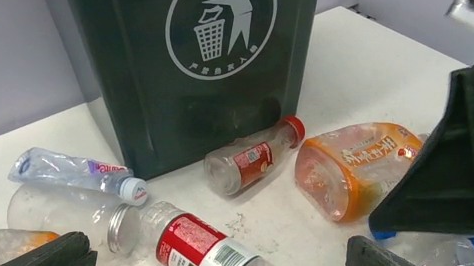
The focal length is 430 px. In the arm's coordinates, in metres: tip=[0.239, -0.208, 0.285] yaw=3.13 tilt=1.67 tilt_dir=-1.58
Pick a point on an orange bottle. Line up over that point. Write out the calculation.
Orange bottle: pixel (355, 162)
Going straight down, the gripper lands: below the image
Offset right in the image ≈ 0.138 m
Offset up in the image ≈ 0.284 m
Image right, in the arm's axes = (cos(yaw), sin(yaw)) = (cos(3.13), sin(3.13)) = (-1.000, 0.012)
Image up, in the arm's axes = (-sin(yaw), cos(yaw)) = (-0.012, -1.000)
Move = offset right × image right + offset up × image up = 0.138 × (-1.000, 0.012) + 0.284 × (-0.012, -1.000) = (-0.141, -0.282) m
Goal = tip + move = (0.239, -0.208) + (-0.141, -0.282) = (0.098, -0.490) m
Distance to move = √((-0.141)² + (-0.282)²) = 0.315 m
Lined up to begin with (within 0.02 m)? 0.315 ≥ 0.02, so no
